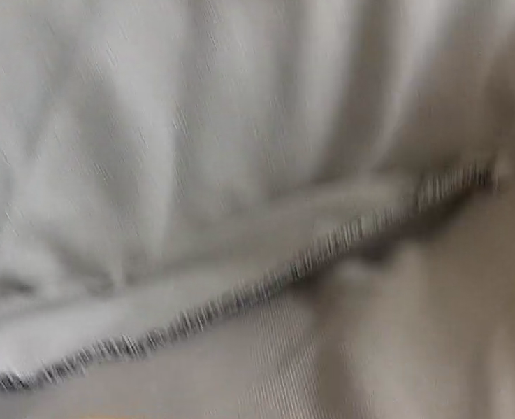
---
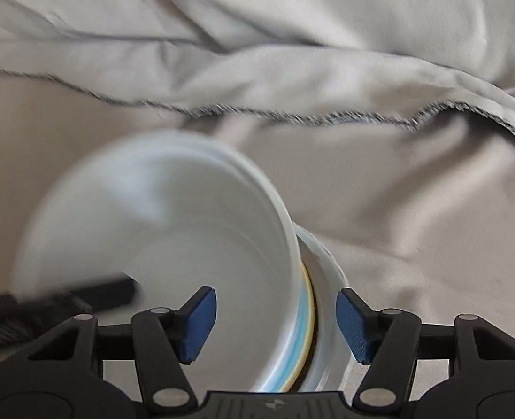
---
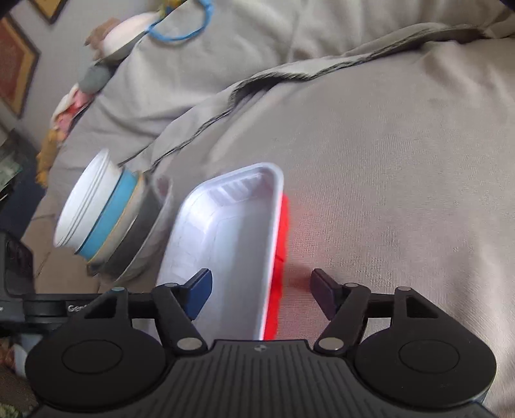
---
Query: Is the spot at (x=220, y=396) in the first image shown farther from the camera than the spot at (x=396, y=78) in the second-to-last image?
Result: no
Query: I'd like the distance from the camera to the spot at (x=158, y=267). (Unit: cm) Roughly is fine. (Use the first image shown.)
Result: around 41 cm
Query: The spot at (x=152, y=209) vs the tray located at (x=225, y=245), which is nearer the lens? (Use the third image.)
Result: the tray located at (x=225, y=245)
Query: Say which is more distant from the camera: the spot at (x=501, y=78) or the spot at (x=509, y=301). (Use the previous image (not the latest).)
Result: the spot at (x=501, y=78)
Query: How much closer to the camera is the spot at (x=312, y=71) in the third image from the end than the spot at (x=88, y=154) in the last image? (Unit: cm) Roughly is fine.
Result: 37 cm
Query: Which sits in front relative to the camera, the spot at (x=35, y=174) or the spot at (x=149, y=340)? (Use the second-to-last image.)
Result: the spot at (x=149, y=340)
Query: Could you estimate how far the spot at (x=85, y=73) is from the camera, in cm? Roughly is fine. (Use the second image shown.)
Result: around 50 cm
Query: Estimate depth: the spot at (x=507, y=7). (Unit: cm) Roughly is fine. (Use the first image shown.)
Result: around 39 cm
